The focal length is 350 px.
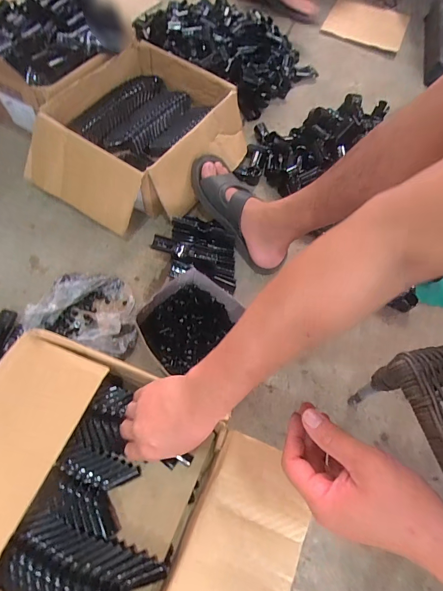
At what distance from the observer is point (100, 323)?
1.996ft

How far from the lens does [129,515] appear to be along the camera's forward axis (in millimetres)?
485

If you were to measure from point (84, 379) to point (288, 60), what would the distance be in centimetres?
105.8

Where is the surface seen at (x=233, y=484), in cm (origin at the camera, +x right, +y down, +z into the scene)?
(1.4, 22.7, 42.0)

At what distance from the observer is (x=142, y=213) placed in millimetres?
766

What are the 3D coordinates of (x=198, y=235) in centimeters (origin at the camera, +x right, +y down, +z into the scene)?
(-4.7, -12.2, 71.6)

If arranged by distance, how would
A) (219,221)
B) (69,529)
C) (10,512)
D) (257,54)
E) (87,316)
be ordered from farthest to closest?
1. (257,54)
2. (219,221)
3. (87,316)
4. (69,529)
5. (10,512)

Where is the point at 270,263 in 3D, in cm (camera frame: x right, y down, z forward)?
(9.5, -6.2, 67.8)

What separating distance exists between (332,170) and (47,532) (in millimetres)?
645

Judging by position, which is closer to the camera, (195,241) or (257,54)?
(195,241)

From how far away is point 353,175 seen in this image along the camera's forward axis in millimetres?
510

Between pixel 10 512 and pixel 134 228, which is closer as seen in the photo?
pixel 10 512

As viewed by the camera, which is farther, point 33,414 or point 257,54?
point 257,54

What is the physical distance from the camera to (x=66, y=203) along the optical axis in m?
0.776

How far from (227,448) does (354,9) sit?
1.644m

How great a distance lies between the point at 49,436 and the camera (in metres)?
0.450

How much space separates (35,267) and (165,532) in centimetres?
53.5

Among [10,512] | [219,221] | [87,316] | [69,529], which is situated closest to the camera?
[10,512]

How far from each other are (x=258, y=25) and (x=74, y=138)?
770 millimetres

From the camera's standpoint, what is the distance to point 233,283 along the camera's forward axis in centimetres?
67.8

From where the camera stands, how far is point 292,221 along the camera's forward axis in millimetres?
604

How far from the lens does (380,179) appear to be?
48.8 cm
